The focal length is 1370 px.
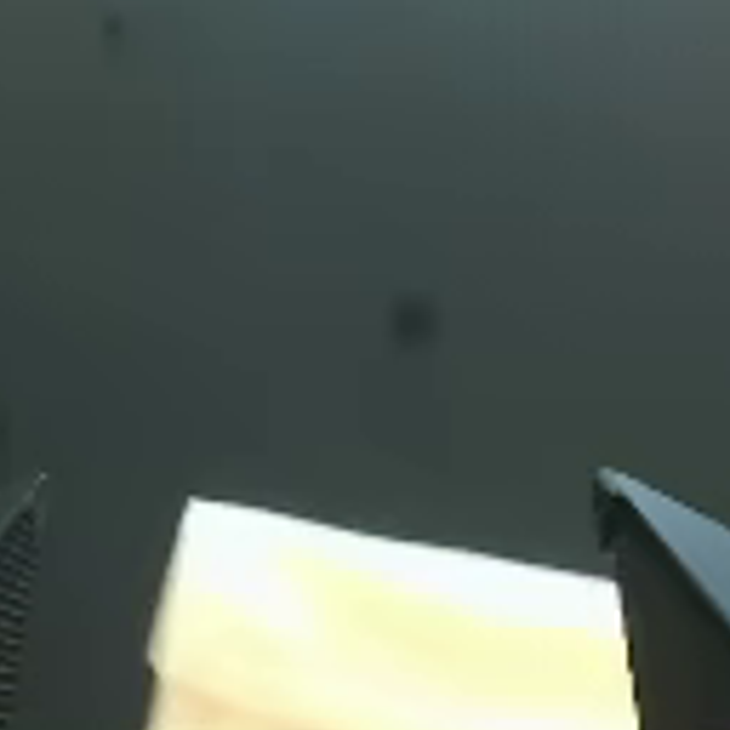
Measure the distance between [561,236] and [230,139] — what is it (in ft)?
0.43

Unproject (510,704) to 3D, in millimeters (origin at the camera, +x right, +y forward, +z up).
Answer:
(44, 421, -102)

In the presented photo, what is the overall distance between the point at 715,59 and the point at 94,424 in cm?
27.9

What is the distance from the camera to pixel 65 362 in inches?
18.98

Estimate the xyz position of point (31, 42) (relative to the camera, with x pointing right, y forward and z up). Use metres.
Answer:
(-0.137, 0.554, 0.133)

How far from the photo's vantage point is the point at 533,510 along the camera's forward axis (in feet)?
1.48

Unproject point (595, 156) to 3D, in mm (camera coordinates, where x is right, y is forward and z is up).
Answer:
(87, 519, 79)

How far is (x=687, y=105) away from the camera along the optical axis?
1.735 ft

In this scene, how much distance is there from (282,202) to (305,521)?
5.07 inches

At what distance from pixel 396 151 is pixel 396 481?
0.452 ft

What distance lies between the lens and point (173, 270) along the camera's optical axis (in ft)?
1.64

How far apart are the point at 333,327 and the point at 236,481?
0.07 m

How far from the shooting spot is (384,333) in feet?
1.59

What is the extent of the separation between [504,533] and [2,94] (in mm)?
268

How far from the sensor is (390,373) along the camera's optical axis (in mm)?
476

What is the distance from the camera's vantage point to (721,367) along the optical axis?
0.48 meters

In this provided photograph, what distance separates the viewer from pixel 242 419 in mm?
469

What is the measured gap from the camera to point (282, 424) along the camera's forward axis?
46.8cm
